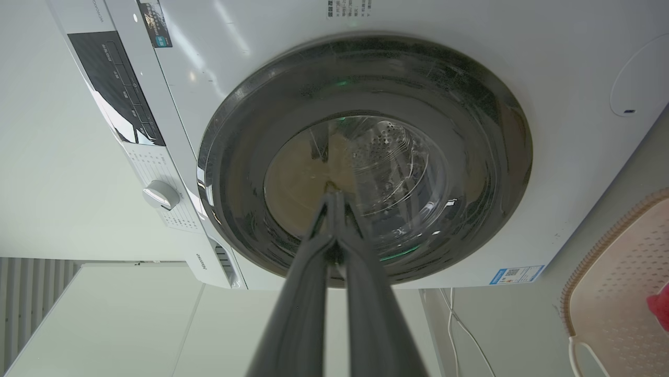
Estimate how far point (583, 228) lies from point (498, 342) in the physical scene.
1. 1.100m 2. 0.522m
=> 2
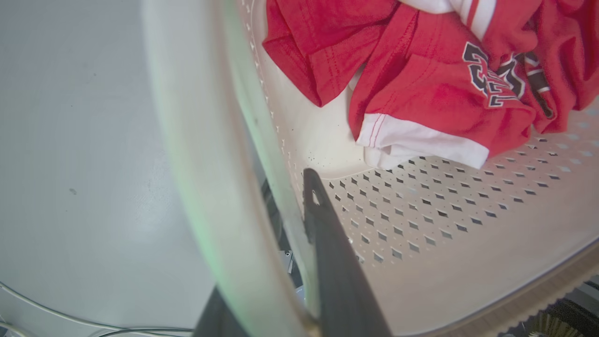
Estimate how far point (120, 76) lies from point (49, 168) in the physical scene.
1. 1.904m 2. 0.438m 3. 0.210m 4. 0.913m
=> 3
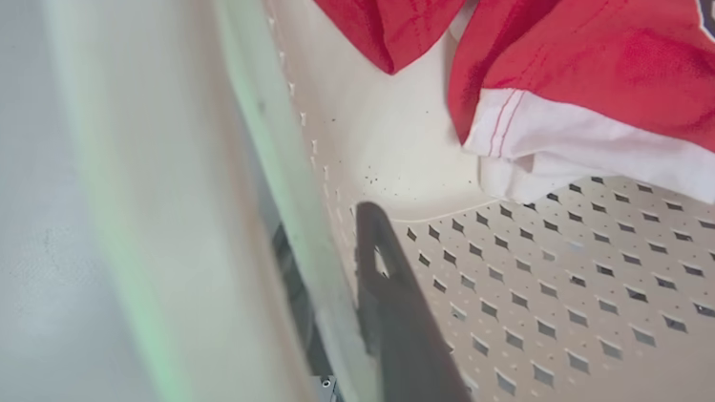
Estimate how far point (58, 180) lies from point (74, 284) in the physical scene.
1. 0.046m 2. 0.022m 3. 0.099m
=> 3
